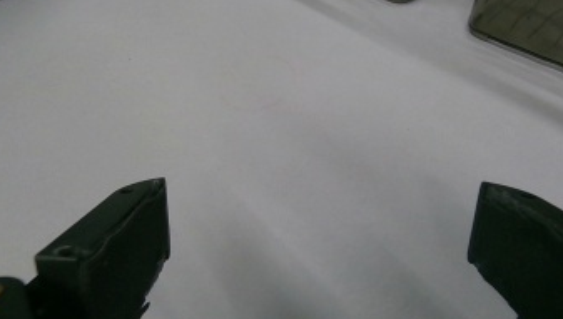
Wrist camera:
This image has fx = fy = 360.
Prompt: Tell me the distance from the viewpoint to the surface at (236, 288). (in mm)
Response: I'd say 127 millimeters.

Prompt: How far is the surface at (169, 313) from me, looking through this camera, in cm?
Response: Estimated at 12.5 centimeters.

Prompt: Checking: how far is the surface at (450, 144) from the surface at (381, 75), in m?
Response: Approximately 0.048 meters.

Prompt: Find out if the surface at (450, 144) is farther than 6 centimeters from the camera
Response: Yes.

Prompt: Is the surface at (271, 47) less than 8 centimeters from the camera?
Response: No.

